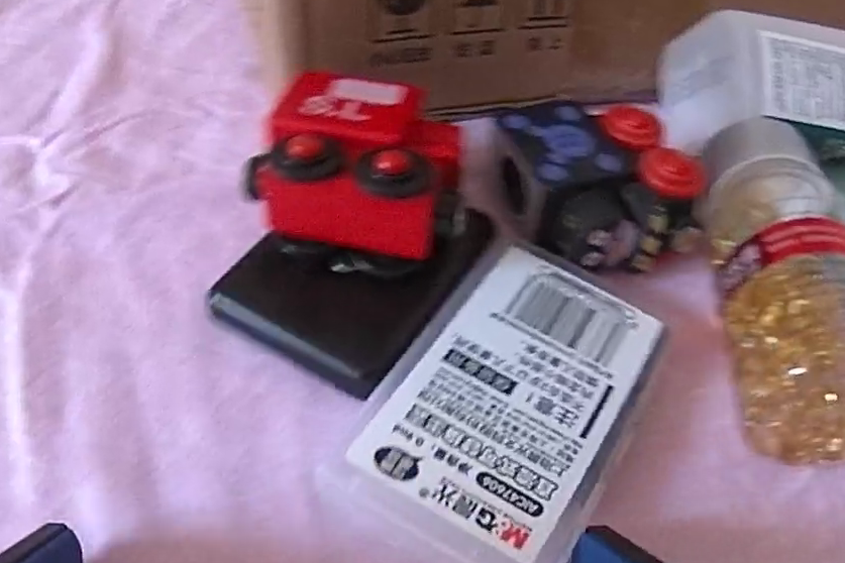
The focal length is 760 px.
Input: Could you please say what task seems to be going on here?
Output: The gripper seems to be getting ready to pick up or move one of the small items on the pink cloth.
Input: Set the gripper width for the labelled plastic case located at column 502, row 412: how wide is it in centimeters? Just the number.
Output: 5.0
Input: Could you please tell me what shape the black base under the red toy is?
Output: The black base is a flat rectangular slab.
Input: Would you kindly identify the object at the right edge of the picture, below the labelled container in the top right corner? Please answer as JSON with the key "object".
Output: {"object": "clear bottle filled with shiny gold-coloured bits"}
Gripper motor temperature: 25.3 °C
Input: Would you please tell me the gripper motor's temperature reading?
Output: The gripper motor's temperature reading is 25.3 °C.
